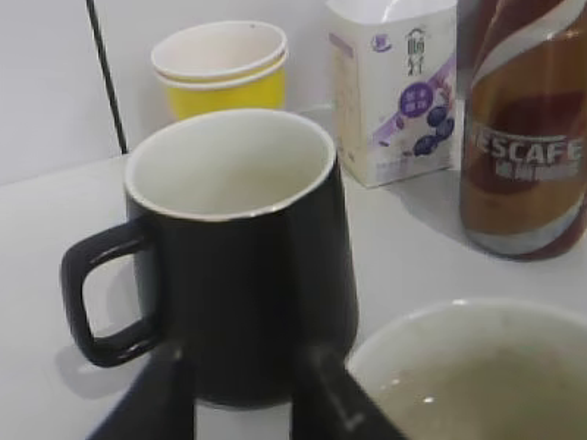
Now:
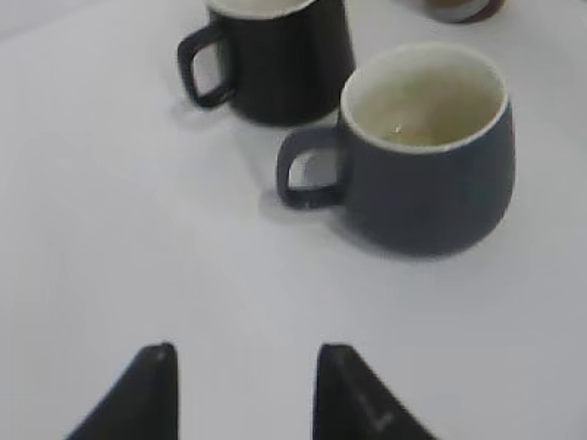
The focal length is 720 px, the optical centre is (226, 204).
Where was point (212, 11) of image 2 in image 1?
[134, 202]
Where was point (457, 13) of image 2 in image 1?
[513, 245]
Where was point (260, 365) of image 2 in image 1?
out of view
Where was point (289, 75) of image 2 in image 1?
[250, 319]
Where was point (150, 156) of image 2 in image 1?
[4, 432]
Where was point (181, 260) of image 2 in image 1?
out of view
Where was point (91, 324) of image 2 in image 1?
out of view
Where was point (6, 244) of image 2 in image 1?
out of view
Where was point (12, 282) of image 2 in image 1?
out of view
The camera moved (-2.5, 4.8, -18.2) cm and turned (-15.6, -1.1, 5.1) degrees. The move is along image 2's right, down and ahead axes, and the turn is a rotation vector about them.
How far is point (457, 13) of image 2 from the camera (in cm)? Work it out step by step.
In image 1: (513, 245)
Lens distortion: small
Without the rotation = (513, 245) rotated by (15.6, 1.1, -5.1) degrees = (531, 19)
Disparity in x = 531 − 457 = 74 px
Pixels from centre = 531 − 226 = 305 px
Depth = (focal length × move right − pixels from centre × move ahead) / disparity = (720 × (-2.5) − 305 × (-18.2)) / 74 = (-1800 − (-5551)) / 74 = 3751 / 74 = 50.7 cm
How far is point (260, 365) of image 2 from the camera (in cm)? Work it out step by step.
In image 1: out of view, so can't triangulate
Depth ≈ 35.6 cm
